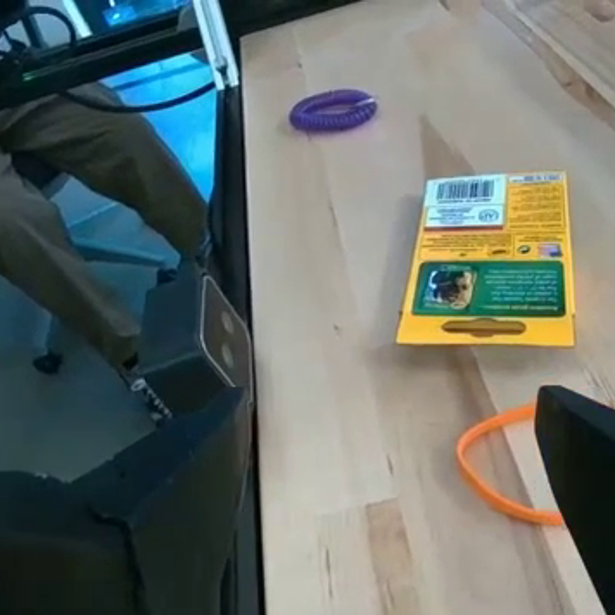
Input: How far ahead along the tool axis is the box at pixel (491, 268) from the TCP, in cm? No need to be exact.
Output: 14 cm.
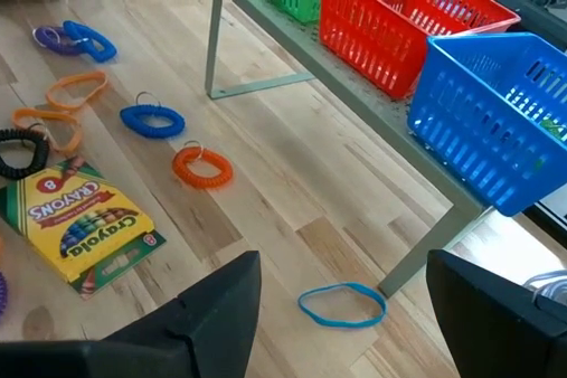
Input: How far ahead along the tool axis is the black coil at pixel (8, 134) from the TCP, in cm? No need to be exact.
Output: 22 cm.
